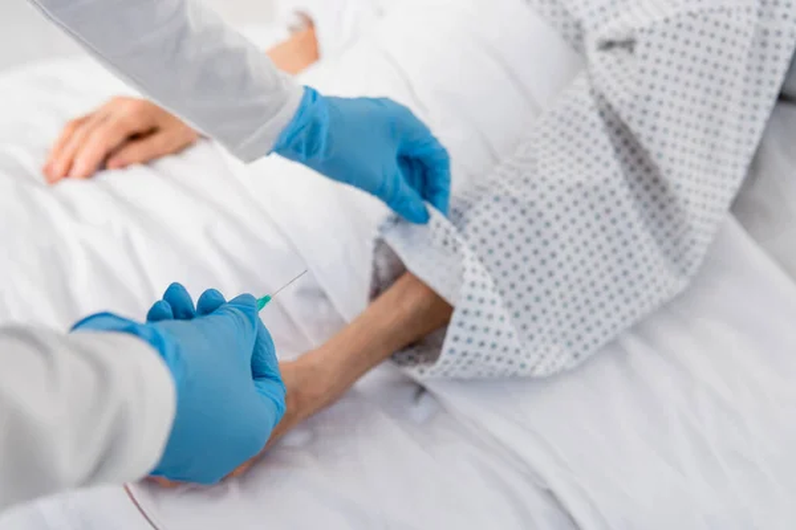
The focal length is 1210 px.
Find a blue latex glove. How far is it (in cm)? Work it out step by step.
Position in the image: (210, 379)
Edge pixels: (178, 284), (236, 467)
Size in pixels = √((236 - 178)² + (467 - 284)²) = 192 px
Physical size ≈ 13.0 cm
Distance = focal length × physical size / size in pixels = 1210 × 13.0 / 192 = 81.9 cm
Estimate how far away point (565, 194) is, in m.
1.08
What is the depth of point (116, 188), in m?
1.18
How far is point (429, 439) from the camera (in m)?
1.03
